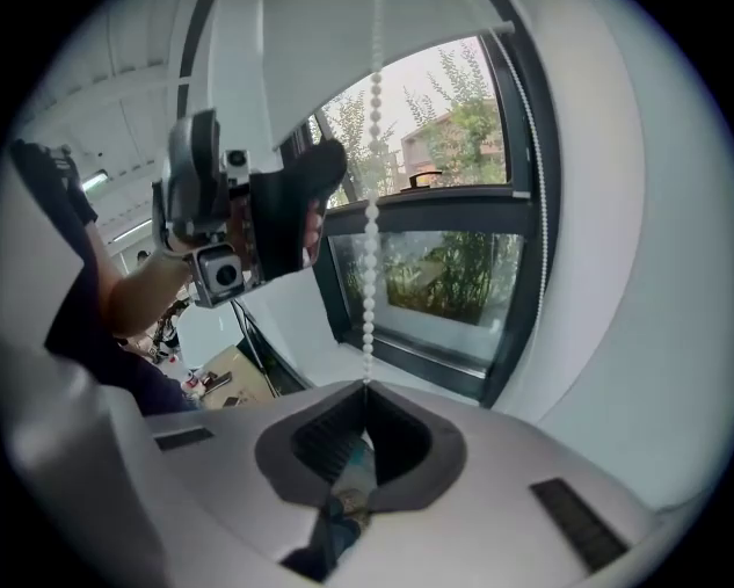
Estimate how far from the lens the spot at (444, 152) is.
Maybe 43.2 cm.
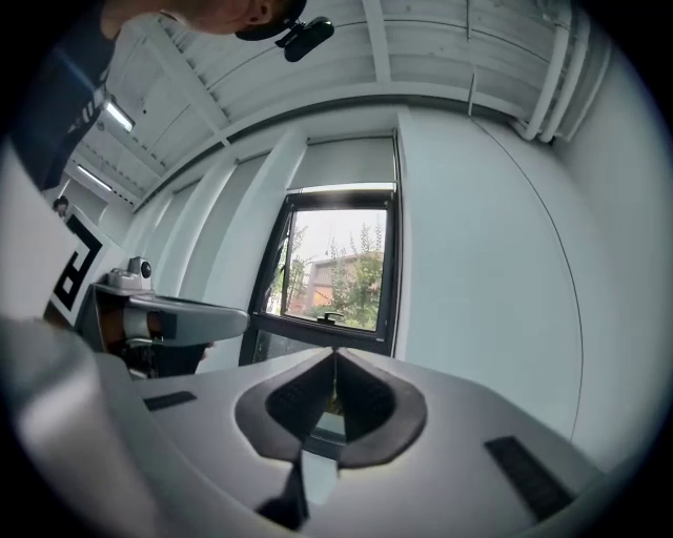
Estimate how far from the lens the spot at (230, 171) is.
Maybe 132.0 cm.
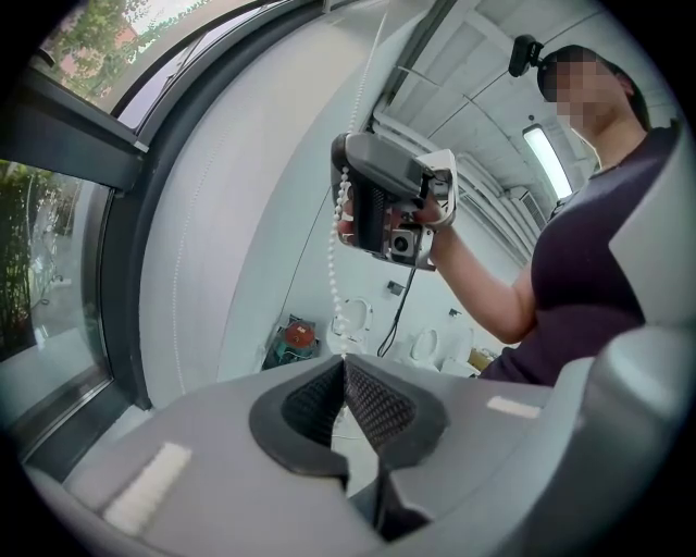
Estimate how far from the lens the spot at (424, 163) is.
Maybe 15.8 cm.
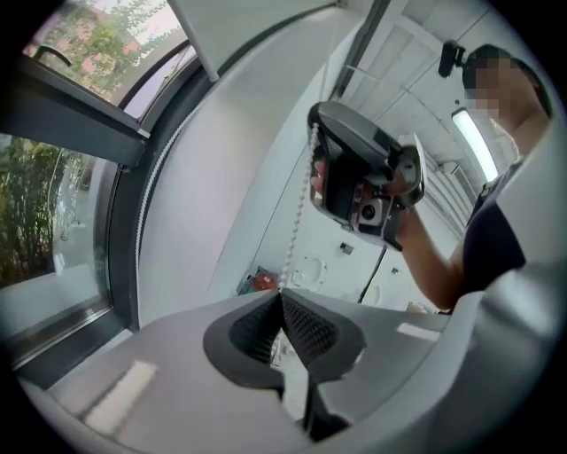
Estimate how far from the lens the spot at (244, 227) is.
Maybe 35.1 cm.
